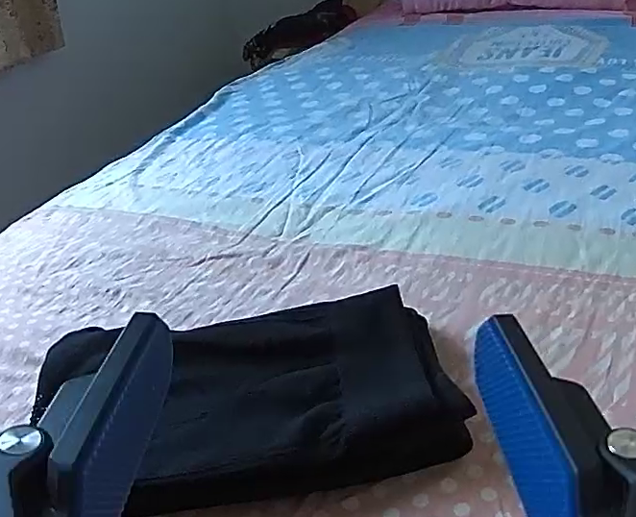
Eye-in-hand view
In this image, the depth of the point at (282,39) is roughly 68.3 inches.
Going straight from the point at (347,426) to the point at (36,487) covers 10.6 inches.
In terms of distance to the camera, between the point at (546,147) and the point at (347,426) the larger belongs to the point at (546,147).
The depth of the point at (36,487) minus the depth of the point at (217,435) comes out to -10.4 inches.
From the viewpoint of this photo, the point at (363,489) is 13.1 inches away.
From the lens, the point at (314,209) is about 25.5 inches away.
